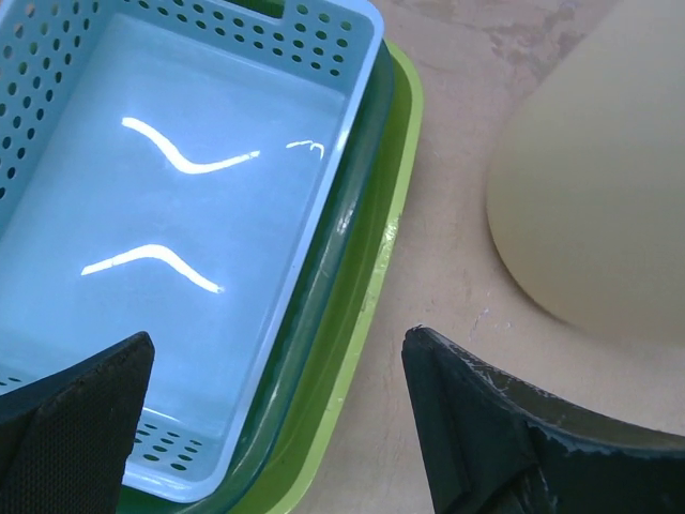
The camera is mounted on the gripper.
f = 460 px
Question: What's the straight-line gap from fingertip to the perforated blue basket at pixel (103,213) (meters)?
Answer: 0.231

